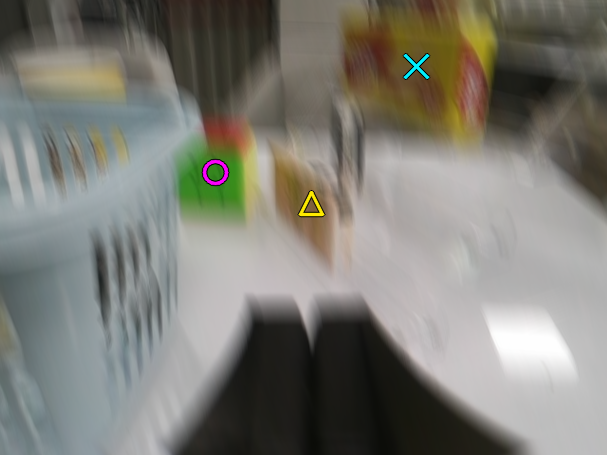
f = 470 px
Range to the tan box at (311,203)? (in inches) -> 20.2 inches
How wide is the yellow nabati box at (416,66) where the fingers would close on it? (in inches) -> 3.6 inches
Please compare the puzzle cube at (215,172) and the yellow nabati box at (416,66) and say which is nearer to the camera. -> the yellow nabati box
